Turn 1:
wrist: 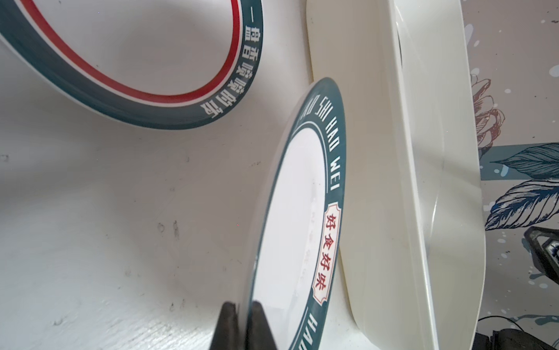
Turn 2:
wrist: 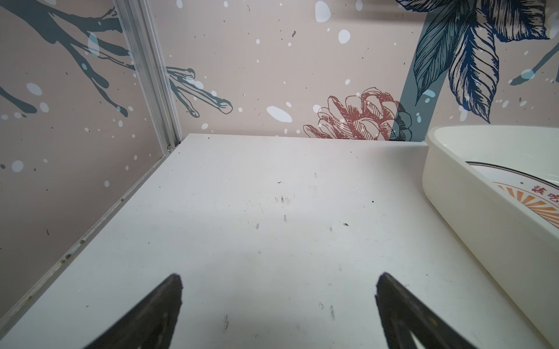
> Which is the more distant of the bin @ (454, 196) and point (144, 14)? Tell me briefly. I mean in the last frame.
That would be point (144, 14).
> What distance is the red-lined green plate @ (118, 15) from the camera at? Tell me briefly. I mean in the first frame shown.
It's roughly 13.2 centimetres from the lens.
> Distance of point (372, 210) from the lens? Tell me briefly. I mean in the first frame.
25.9 centimetres from the camera.
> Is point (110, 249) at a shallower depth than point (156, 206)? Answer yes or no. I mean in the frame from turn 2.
yes
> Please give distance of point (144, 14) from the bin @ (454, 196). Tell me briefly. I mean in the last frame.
57.4 centimetres
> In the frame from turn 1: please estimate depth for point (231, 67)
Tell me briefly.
Depth: 18.9 centimetres.
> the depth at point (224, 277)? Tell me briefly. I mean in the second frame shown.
I'd estimate 20.8 centimetres.
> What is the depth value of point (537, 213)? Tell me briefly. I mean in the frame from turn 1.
The depth is 76.5 centimetres.
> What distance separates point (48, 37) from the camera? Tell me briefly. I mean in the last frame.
Estimated at 25.1 centimetres.
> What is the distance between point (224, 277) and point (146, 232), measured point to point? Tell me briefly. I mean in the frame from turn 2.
It comes to 12.4 centimetres.
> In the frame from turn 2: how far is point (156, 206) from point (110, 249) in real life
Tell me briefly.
roughly 7.0 centimetres
